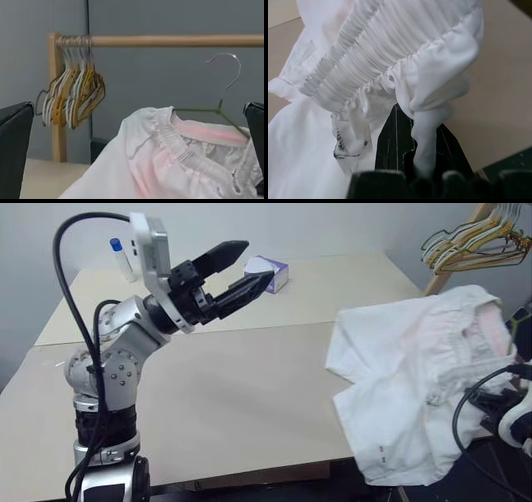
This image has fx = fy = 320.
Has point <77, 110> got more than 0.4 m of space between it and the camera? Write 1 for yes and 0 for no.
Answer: 1
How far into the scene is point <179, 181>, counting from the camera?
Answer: 0.420 m
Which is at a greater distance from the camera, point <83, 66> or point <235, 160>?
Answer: point <83, 66>
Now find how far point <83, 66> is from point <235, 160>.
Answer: 0.446 m
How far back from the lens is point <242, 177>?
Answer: 0.413 m
